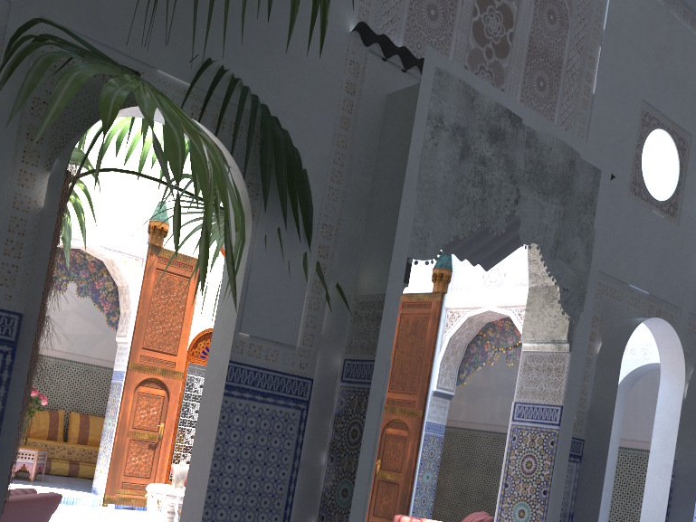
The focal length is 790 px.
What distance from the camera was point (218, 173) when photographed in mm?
2306

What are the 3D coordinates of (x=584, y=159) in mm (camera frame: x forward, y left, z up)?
(3741, -1062, 443)

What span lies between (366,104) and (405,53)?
29cm

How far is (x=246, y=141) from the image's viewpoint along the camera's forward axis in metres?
2.94

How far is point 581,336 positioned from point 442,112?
4.13 feet

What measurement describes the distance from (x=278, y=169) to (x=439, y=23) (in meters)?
1.17

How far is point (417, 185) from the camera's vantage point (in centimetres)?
307

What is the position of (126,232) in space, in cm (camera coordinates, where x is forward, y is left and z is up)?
(751, 207, 26)

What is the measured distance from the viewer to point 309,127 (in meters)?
3.12

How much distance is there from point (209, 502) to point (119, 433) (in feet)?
15.8

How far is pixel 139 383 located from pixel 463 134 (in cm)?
508

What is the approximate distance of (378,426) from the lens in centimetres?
286

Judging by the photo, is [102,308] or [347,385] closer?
[347,385]

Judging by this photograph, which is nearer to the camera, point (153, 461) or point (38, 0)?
point (38, 0)

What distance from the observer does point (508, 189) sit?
340cm

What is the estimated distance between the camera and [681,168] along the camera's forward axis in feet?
15.8

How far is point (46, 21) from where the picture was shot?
234 centimetres

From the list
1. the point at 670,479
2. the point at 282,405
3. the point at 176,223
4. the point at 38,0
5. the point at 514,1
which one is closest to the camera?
the point at 176,223

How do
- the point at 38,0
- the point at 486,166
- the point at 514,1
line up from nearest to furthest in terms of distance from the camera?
1. the point at 38,0
2. the point at 486,166
3. the point at 514,1

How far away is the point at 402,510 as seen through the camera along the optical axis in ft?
23.5

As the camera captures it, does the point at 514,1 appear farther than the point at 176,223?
Yes

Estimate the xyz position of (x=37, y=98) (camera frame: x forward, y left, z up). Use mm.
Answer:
(2482, 937, 484)

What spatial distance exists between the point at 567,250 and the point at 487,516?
6.22ft
